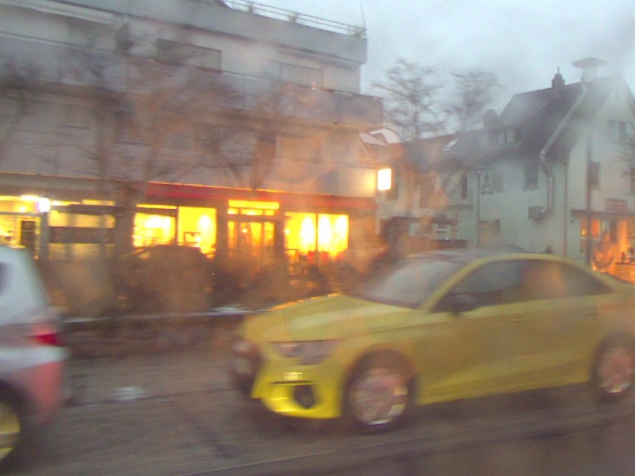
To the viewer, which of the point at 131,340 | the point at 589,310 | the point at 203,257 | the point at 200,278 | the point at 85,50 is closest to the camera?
the point at 589,310

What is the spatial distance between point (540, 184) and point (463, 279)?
1324 inches

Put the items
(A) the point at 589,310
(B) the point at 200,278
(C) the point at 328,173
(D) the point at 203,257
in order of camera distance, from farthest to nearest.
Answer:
(C) the point at 328,173, (D) the point at 203,257, (B) the point at 200,278, (A) the point at 589,310

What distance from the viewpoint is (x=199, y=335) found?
31.1 ft

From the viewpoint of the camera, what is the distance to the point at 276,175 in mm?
26929

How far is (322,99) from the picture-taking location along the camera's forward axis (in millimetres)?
27901

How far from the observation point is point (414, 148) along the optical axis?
12.5 m

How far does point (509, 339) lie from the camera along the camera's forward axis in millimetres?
6123

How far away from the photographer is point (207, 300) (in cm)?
1076

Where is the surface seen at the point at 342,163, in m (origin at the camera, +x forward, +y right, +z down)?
(28.41, 1.06, -2.91)

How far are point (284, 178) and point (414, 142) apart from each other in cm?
1501

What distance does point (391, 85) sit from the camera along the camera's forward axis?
39.4ft

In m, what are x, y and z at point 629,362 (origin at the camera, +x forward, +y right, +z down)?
(6.68, 3.11, 1.20)

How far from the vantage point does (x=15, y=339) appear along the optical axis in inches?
191

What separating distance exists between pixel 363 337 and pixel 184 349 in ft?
14.1

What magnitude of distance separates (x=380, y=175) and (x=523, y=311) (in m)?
23.0

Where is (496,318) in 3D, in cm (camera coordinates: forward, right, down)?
(606, 159, 68)

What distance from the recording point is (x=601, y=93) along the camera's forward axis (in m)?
37.7

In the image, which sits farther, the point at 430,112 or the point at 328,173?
the point at 328,173

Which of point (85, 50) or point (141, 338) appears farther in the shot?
point (85, 50)

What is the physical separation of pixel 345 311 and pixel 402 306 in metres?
0.49

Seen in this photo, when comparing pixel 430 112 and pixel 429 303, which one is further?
pixel 430 112

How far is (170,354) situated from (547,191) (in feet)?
103
